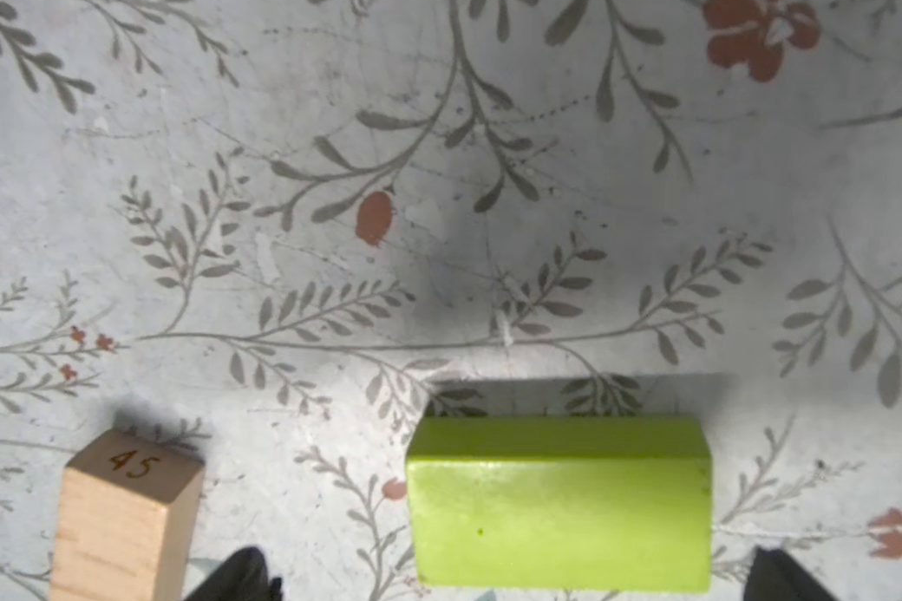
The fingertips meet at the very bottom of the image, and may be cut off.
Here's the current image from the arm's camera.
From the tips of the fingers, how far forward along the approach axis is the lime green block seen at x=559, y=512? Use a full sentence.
In the pointing direction, the distance still to close between the jaws and the lime green block seen at x=559, y=512 is 0.8 in.
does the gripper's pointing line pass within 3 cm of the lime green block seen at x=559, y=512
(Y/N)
Y.
